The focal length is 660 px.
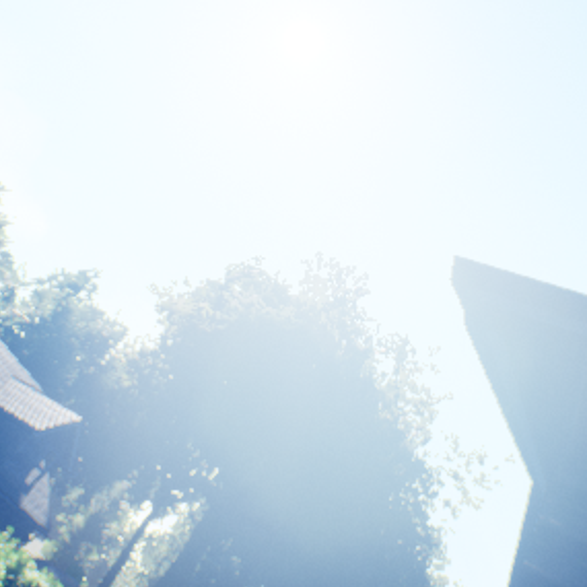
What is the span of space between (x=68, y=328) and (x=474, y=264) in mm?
72293

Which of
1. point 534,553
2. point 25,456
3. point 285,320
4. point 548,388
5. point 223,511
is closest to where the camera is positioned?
point 534,553

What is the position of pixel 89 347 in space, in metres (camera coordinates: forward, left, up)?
(69.88, 20.50, -5.16)

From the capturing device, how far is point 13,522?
83.5 feet

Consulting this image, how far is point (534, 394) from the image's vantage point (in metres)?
4.26

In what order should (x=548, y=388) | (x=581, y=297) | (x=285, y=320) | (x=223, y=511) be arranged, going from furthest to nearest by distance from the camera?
(x=223, y=511) > (x=285, y=320) > (x=548, y=388) > (x=581, y=297)

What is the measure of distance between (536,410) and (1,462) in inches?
927

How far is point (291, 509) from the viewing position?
40.5 m

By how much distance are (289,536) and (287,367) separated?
60.8 ft

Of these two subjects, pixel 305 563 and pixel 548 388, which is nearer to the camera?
pixel 548 388

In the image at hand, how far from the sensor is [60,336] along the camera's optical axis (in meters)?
70.0

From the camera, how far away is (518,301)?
9.22ft

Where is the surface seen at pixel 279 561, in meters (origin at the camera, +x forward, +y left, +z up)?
(54.31, 0.85, -20.88)

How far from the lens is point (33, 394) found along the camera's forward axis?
2706cm

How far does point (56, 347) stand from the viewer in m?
69.2

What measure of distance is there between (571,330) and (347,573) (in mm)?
55069

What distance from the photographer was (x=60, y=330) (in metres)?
71.2

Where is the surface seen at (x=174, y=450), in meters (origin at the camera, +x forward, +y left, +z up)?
(54.21, 9.16, -12.12)

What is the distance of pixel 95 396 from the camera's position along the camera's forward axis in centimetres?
6826

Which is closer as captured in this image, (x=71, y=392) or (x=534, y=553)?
(x=534, y=553)

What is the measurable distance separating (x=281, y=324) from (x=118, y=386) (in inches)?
979

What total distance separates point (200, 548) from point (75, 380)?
82.2 ft

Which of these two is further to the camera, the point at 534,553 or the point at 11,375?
the point at 11,375
